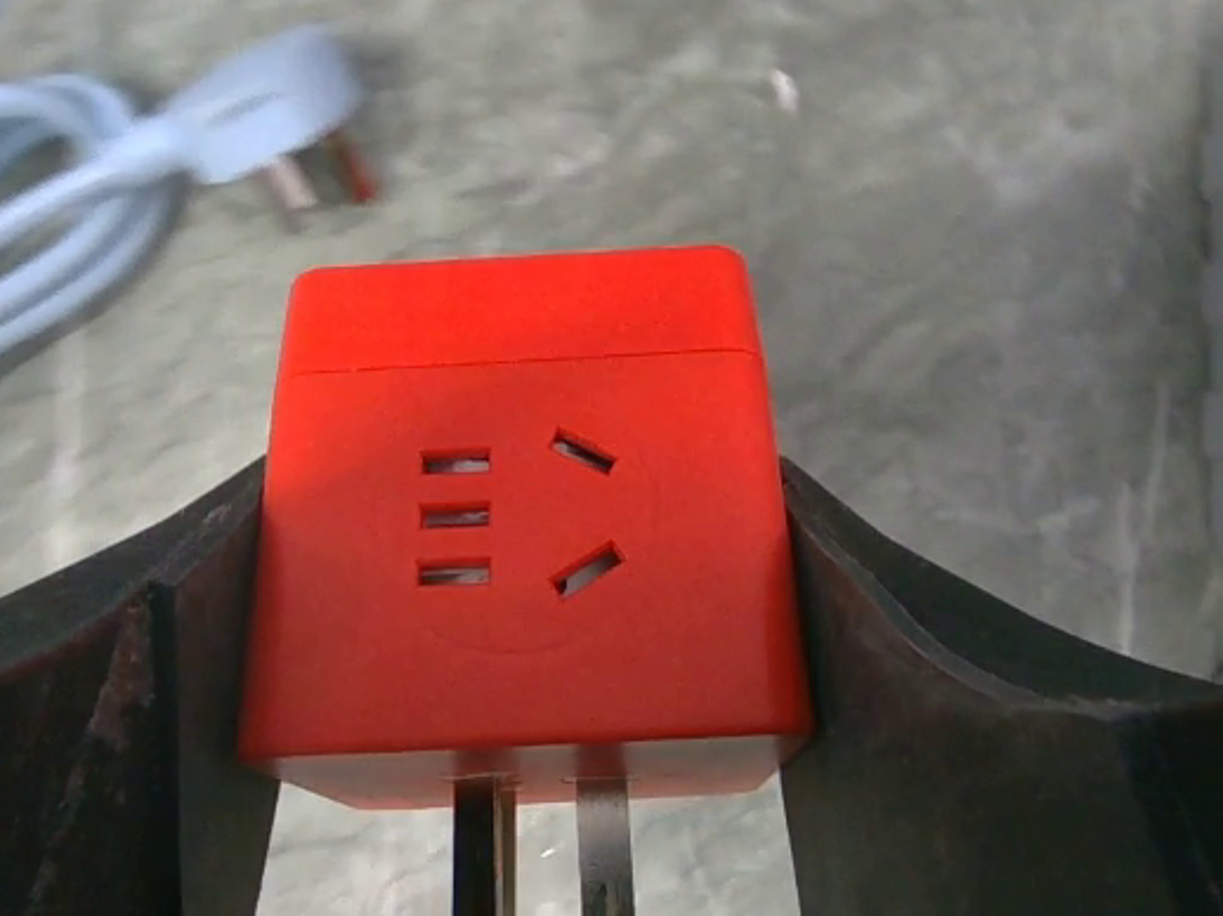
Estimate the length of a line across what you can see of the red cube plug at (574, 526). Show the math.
True span ≈ 5.8 cm
Opposite edges: (263, 540), (784, 517)
Span in the image = √((784 − 263)² + (540 − 517)²) = 522 px
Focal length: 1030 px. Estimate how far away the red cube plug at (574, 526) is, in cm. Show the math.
Distance from the camera = focal length × true span / span in the image = 1030 × 5.8 / 522 = 11.4 cm
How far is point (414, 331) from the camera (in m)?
0.124
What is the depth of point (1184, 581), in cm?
21.0
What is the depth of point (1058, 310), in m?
0.213
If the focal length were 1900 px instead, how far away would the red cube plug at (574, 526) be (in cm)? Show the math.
Distance from the camera = focal length × true span / span in the image = 1900 × 5.8 / 522 = 21.1 cm
